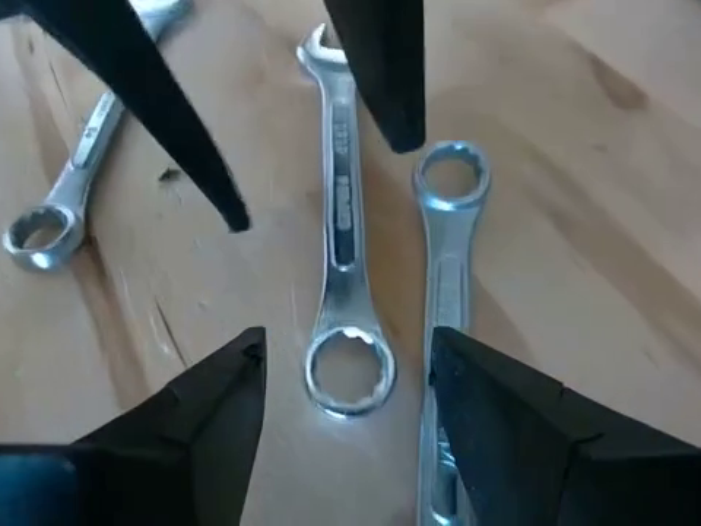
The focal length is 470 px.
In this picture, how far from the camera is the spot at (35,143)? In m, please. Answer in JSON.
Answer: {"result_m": 0.160}
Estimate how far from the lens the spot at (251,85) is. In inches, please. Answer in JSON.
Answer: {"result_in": 6.7}
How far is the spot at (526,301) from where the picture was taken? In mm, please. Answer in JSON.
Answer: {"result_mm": 128}
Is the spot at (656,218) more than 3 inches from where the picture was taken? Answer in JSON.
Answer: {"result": true}
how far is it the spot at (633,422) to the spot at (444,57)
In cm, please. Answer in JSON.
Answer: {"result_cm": 14.4}
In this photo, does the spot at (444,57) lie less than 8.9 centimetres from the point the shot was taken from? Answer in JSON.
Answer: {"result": false}
